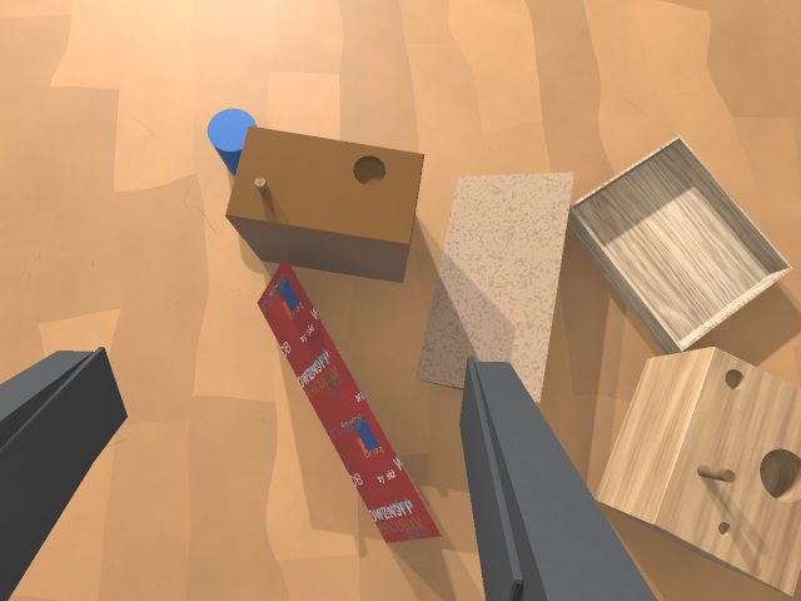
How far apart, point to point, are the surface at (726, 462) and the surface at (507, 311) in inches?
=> 4.6
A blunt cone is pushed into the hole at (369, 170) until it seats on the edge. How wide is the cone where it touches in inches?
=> 0.6
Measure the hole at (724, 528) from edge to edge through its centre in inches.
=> 0.2
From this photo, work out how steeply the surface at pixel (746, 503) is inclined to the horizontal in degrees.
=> 0
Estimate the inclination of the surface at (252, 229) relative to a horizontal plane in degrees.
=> 90
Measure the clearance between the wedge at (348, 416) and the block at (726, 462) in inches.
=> 3.5
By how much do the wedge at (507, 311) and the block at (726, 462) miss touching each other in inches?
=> 2.2
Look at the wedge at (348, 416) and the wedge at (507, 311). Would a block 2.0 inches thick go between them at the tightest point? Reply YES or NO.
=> NO.
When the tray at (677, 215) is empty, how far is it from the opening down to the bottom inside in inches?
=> 0.5
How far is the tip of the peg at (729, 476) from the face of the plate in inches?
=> 0.6
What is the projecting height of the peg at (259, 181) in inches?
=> 0.4
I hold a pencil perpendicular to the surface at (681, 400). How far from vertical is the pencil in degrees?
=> 90
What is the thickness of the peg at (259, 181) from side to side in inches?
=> 0.2
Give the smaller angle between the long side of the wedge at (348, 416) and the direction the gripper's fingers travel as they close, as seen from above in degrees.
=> 58
